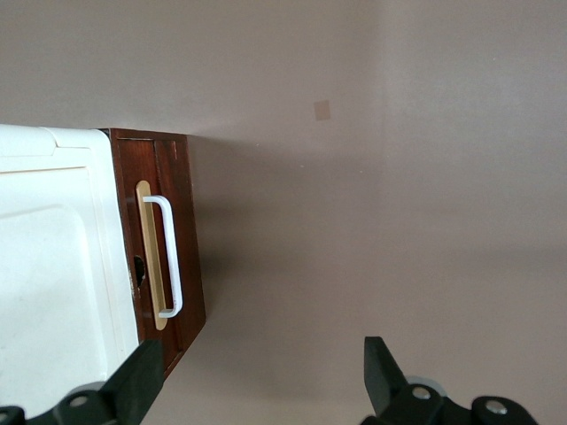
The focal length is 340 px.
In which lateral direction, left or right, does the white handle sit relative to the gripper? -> Pretty sure it's left.
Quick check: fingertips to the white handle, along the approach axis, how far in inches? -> Around 11.2in forward.
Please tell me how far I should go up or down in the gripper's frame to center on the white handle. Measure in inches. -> You need 0.9in up.
